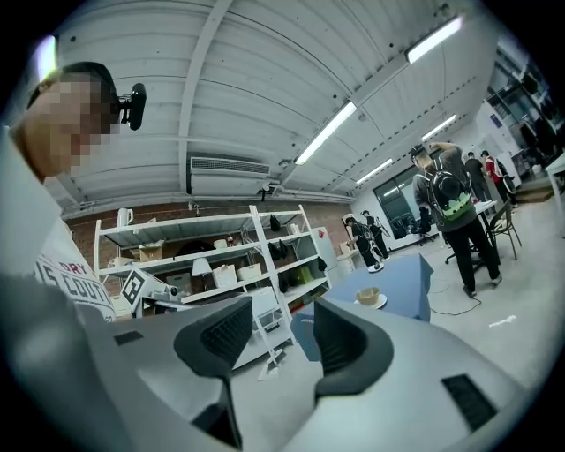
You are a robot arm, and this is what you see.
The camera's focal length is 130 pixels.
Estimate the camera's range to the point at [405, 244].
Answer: approx. 383 cm
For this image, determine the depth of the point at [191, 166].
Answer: approx. 144 cm
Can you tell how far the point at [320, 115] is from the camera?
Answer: approx. 161 cm
